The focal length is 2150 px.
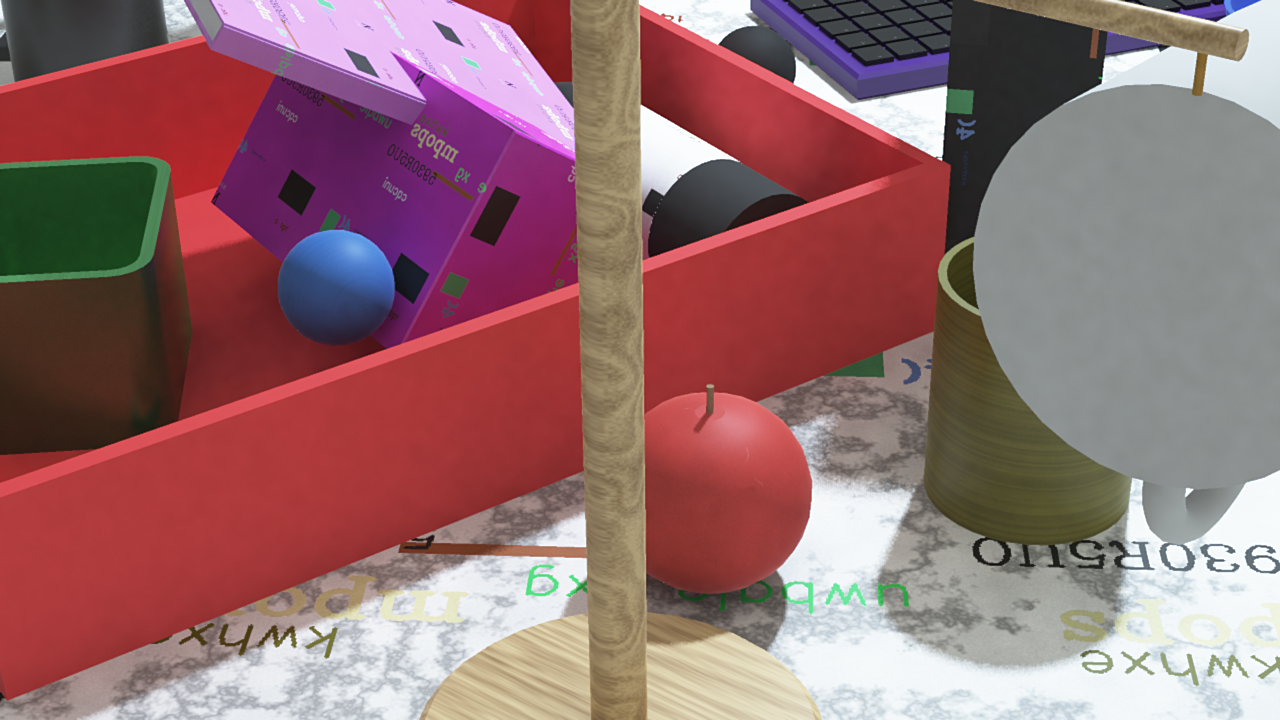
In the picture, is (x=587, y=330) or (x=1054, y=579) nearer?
(x=587, y=330)

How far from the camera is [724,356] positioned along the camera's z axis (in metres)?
0.816

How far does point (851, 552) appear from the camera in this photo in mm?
752

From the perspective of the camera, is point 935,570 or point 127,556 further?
point 935,570

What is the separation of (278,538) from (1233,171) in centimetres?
38.8

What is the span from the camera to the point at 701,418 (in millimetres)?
709

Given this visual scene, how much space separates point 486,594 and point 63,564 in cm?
14.2

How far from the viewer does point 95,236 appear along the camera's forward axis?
0.869 meters

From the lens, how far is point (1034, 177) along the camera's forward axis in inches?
18.48

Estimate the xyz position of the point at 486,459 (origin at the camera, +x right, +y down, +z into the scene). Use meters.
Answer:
(-0.055, 0.036, 0.767)

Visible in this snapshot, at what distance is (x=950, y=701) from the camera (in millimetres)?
683

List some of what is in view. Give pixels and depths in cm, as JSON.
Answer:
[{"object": "ball", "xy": [336, 287], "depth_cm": 77.0}, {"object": "book", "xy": [366, 64], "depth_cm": 81.5}]

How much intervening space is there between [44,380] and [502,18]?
34.9 centimetres

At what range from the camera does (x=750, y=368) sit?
0.828m

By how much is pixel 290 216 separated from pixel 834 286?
21.9 cm

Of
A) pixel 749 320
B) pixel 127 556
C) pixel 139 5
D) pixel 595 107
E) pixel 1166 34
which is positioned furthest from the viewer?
pixel 139 5

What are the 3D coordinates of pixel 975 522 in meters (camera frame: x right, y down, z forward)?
(0.119, 0.058, 0.759)

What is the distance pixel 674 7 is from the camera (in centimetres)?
119.1
